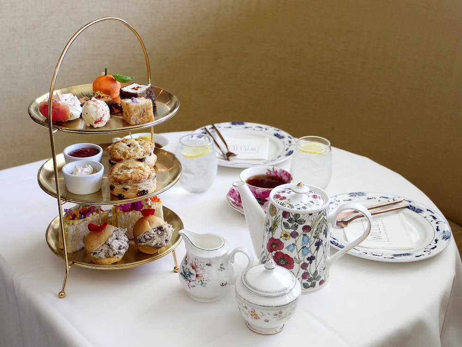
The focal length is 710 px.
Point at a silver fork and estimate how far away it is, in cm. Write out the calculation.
Location: (378, 212)
Edges: (335, 224), (406, 204)
Apparent size = √((406 - 335)² + (224 - 204)²) = 74 px
Real size ≈ 13.2 cm
Depth = focal length × real size / apparent size = 710 × 13.2 / 74 = 126.6 cm
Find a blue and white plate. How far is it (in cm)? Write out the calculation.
Location: (414, 214)
Edges: (331, 210), (450, 238)
Apparent size = √((450 - 331)² + (238 - 210)²) = 122 px
Real size ≈ 21.6 cm
Depth = focal length × real size / apparent size = 710 × 21.6 / 122 = 125.7 cm
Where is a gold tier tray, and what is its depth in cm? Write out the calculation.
Location: (116, 119)
Edges: (30, 115), (177, 109)
Apparent size = √((177 - 30)² + (115 - 109)²) = 147 px
Real size ≈ 23.9 cm
Depth = focal length × real size / apparent size = 710 × 23.9 / 147 = 115.4 cm
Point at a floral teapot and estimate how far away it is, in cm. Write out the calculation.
Location: (296, 229)
Edges: (233, 185), (338, 257)
Apparent size = √((338 - 233)² + (257 - 185)²) = 127 px
Real size ≈ 19.5 cm
Depth = focal length × real size / apparent size = 710 × 19.5 / 127 = 109.0 cm
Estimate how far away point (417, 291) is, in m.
1.110
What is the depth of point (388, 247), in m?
1.208
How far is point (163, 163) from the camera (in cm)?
125.4
